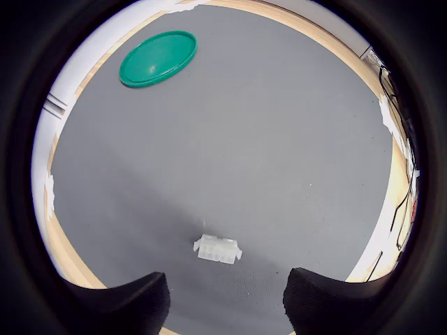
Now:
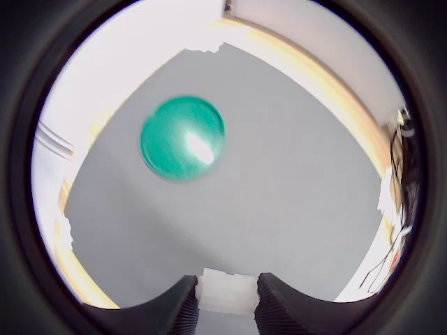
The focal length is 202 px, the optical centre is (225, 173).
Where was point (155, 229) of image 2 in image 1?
[126, 144]
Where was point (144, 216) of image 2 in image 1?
[117, 134]
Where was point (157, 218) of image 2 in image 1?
[129, 131]
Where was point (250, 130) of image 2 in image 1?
[224, 43]
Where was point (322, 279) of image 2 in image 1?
[345, 207]
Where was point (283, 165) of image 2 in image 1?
[262, 64]
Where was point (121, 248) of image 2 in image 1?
[93, 182]
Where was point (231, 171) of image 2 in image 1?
[206, 71]
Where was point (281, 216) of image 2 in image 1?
[270, 109]
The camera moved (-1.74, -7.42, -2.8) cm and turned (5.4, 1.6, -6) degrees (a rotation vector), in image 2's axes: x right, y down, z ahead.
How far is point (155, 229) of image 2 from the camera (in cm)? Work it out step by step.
Match in image 1: (126, 144)
Lens distortion: too large to triangulate
Depth by eye ≈ 17.4 cm
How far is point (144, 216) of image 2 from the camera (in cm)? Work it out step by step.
Match in image 1: (117, 134)
Lens distortion: too large to triangulate
Depth by eye ≈ 17.5 cm
